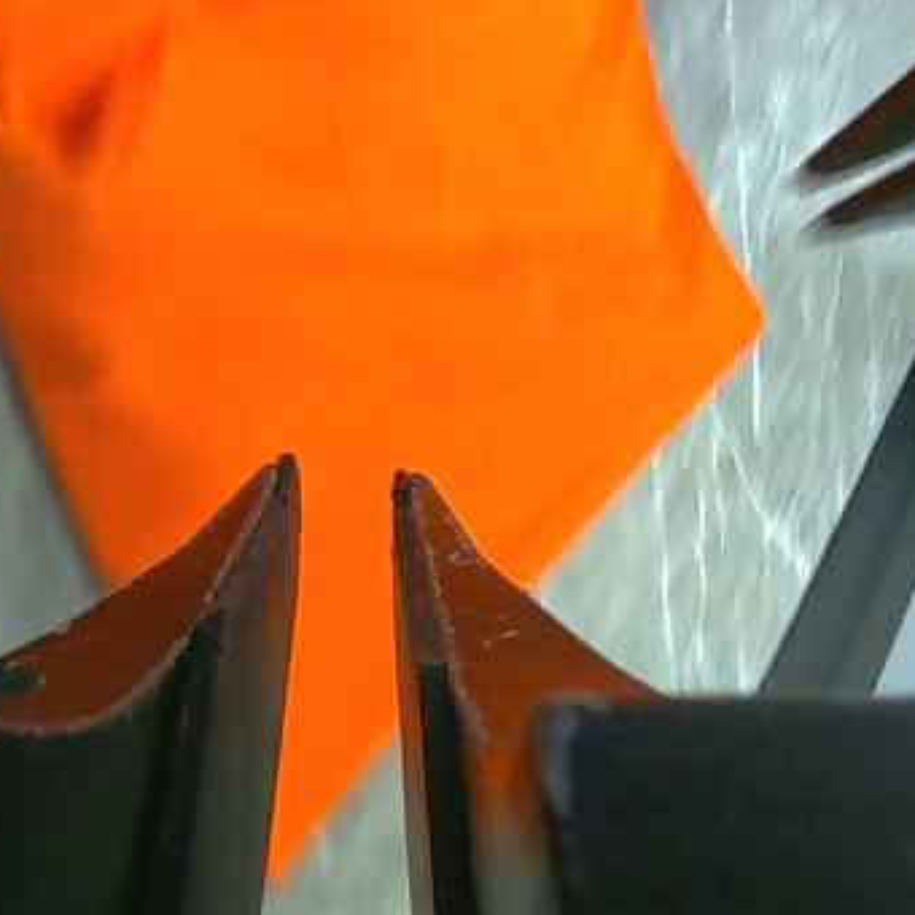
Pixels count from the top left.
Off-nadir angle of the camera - 51 deg
